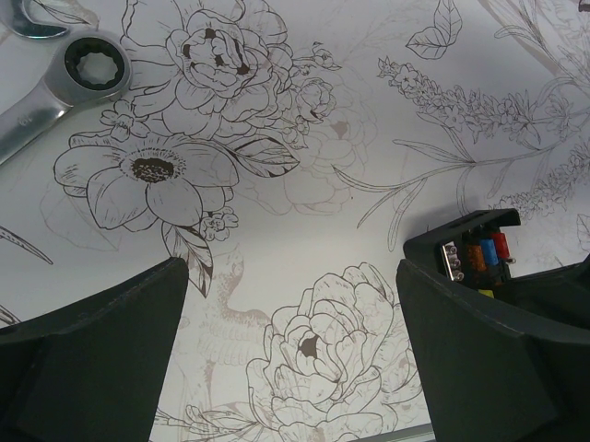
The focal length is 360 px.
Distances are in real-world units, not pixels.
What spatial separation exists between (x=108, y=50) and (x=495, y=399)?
9.12 inches

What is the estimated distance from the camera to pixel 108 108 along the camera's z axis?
0.20 metres

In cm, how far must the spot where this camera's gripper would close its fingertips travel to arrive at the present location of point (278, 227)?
9.2

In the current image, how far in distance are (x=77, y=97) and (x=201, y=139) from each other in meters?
0.07

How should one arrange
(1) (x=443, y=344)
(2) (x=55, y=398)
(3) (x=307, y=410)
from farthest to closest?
1. (3) (x=307, y=410)
2. (1) (x=443, y=344)
3. (2) (x=55, y=398)

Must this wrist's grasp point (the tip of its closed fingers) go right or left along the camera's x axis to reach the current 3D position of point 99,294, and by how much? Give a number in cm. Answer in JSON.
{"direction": "left", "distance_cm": 4.9}

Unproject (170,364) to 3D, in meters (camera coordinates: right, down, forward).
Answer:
(-0.075, 0.085, 0.216)

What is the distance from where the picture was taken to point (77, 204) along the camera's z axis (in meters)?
0.20

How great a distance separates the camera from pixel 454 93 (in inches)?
11.60

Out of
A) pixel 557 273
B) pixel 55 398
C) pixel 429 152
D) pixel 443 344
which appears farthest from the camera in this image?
pixel 429 152

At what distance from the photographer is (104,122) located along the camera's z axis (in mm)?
204

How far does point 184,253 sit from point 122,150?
70 mm

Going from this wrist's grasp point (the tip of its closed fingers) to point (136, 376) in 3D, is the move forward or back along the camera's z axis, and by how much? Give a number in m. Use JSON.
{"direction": "back", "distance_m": 0.047}

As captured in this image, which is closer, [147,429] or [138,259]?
[147,429]

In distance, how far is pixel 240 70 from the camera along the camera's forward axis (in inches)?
9.10

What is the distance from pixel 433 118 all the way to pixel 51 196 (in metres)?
0.27

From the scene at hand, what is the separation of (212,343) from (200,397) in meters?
0.03

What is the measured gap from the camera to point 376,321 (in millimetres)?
268

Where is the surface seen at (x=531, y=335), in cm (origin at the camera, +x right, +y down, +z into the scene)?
(4.6, 2.2, 7.0)

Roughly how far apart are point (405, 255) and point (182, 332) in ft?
0.55

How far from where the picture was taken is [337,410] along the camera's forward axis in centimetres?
25.6

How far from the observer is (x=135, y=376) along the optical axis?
0.10 metres

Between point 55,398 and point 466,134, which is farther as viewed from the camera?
point 466,134

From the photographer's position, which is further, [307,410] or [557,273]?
[307,410]

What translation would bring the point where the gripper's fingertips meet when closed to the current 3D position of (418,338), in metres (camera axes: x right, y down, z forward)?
(0.049, 0.023, -0.024)

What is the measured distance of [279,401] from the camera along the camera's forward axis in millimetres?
241

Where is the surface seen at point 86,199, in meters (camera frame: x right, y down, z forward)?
(-0.117, -0.013, 0.200)
